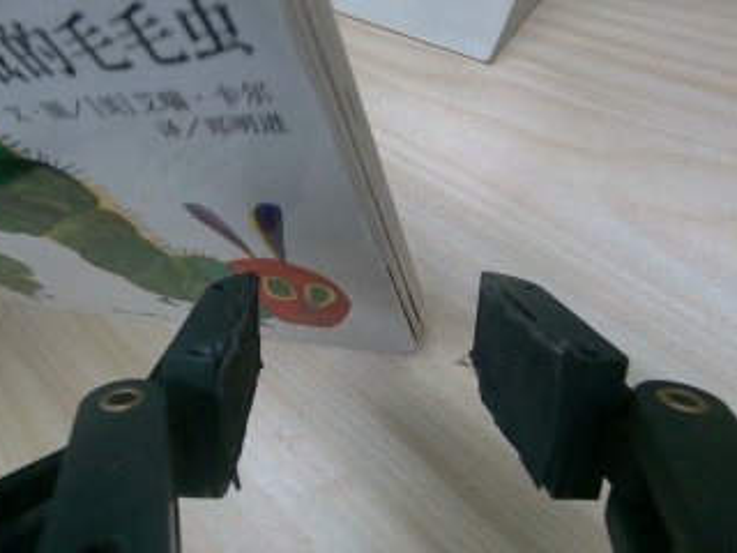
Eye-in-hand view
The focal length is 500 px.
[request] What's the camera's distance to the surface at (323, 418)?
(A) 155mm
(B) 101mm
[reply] A
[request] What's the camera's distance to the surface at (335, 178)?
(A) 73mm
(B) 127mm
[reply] A
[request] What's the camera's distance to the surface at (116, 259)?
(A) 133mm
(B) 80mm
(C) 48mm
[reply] A
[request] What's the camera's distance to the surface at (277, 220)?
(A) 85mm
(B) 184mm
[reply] A
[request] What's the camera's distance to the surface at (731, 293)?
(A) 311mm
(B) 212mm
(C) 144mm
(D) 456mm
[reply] C
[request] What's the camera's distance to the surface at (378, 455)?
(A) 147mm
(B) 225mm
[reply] A
